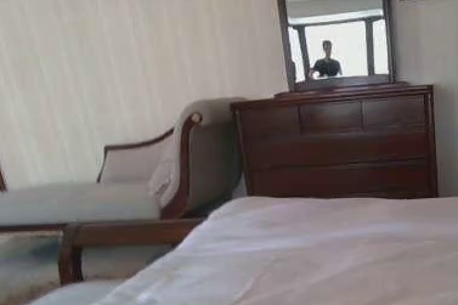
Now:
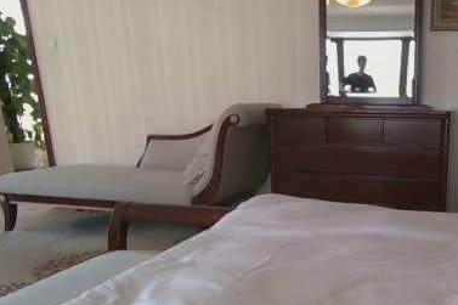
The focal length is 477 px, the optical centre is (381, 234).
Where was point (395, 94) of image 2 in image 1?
[367, 75]
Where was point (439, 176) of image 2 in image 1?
[427, 157]
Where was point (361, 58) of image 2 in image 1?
[326, 44]
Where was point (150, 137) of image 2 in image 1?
[107, 149]
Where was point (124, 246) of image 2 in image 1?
[79, 277]
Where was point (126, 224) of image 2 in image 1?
[79, 251]
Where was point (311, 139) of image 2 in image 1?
[284, 131]
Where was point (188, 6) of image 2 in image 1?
out of view
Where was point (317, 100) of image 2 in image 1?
[285, 88]
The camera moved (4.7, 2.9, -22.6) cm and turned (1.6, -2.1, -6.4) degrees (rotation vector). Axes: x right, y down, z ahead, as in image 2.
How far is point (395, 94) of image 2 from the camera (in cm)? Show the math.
In image 1: (367, 75)
Lens distortion: small
Corrected for the turn = (367, 75) rotated by (-1.6, 2.1, 6.4) degrees = (401, 90)
Disparity in x = 401 - 395 = 6 px, too small to triangulate
Estimated depth ≈ 323.8 cm
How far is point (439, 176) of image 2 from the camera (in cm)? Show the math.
In image 1: (427, 157)
Lens distortion: small
Corrected for the turn = (427, 157) rotated by (-1.6, 2.1, 6.4) degrees = (452, 177)
Disparity in x = 452 - 439 = 13 px
Pixels from centre = 452 - 381 = 71 px
Depth = (focal length · move right - pixels from centre · move ahead) / disparity = (477 · 4.7 - 71 · (-22.6)) / 13 = (2241.9 - (-1604.6)) / 13 = 3846.5 / 13 = 295.9 cm
